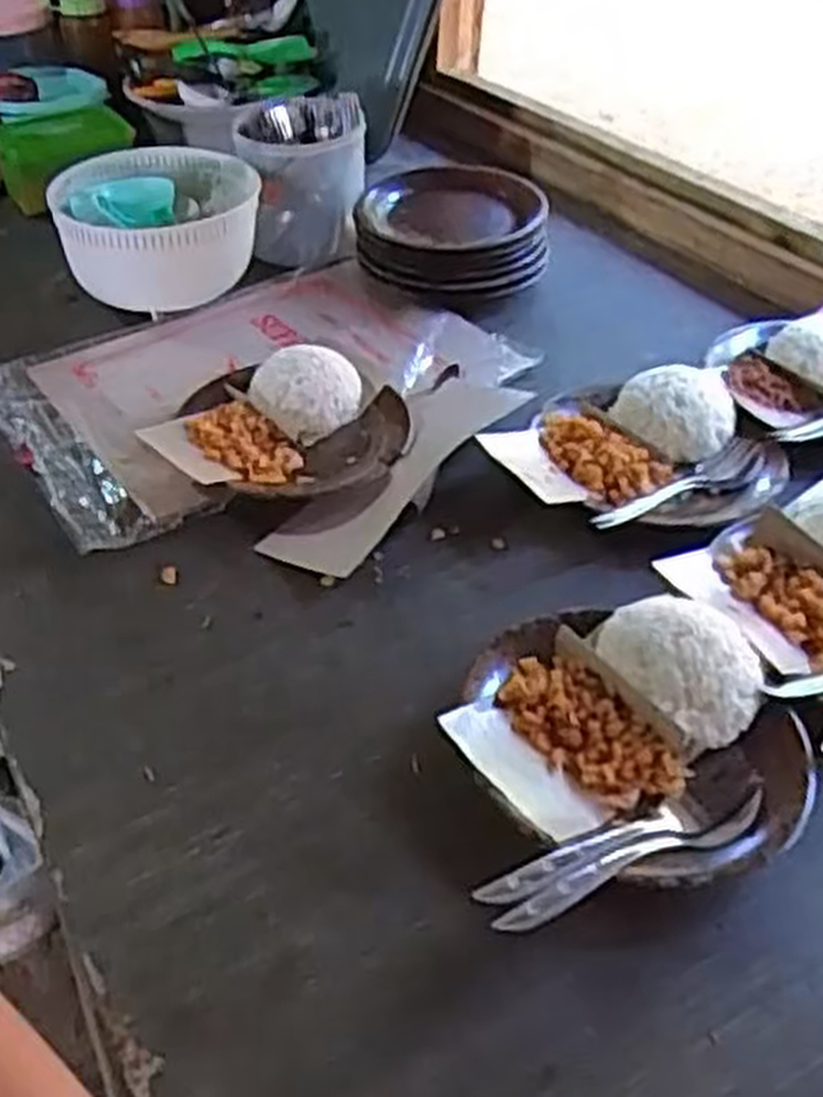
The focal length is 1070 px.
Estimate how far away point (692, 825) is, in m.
0.575
